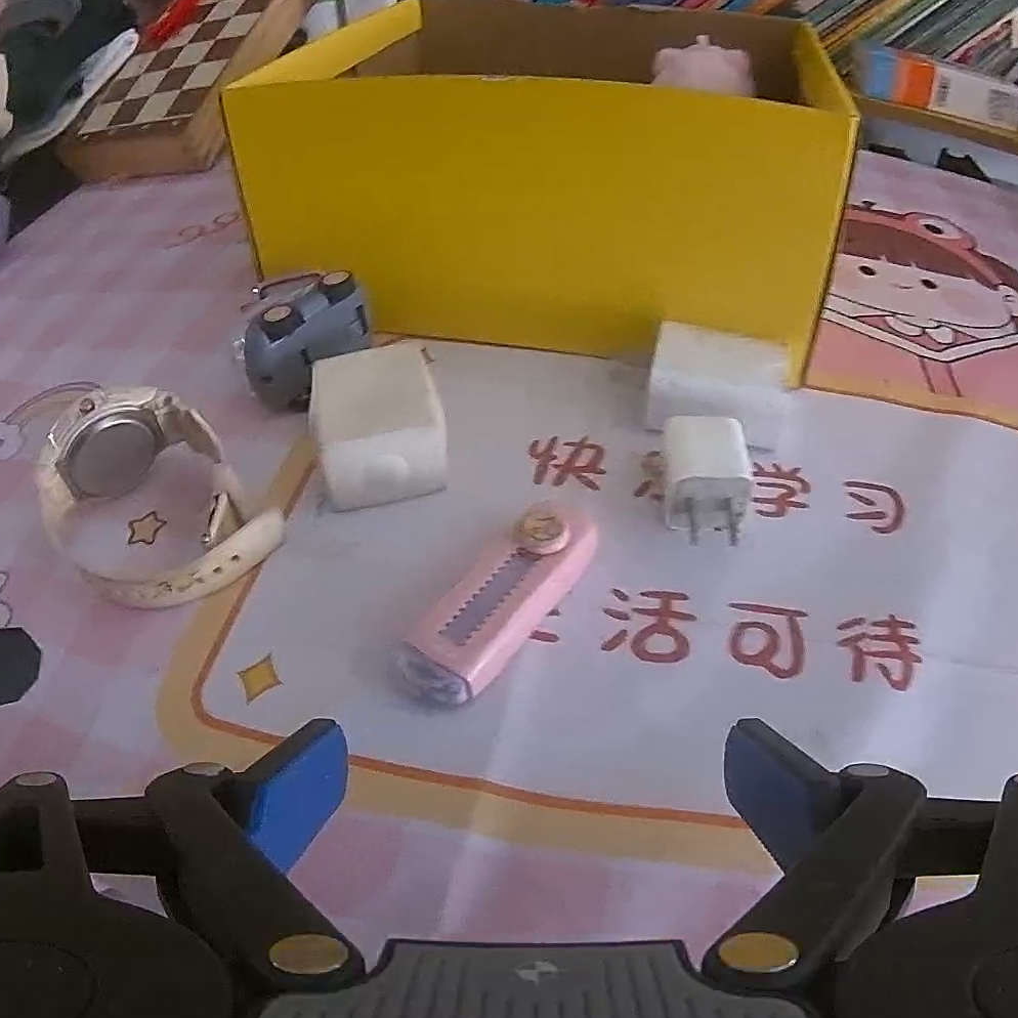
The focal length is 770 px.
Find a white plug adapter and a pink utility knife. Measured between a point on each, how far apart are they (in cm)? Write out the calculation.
White plug adapter: pixel (704, 473), depth: about 23.3 cm
Pink utility knife: pixel (501, 603), depth: about 21.5 cm
Gap across the image: about 7.3 cm
Depth gap = 23.3 - 21.5 = 1.8 cm
Straight-line distance = sqrt(gap across the image^2 + depth gap^2) = sqrt(7.3^2 + 1.8^2) = 7.5 cm
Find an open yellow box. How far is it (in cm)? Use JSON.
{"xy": [536, 207], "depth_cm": 26.2}
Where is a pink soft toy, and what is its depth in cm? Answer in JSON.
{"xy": [701, 62], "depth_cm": 33.4}
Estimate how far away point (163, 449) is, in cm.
26.6
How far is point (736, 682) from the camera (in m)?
0.21
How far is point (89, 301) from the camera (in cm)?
37.0
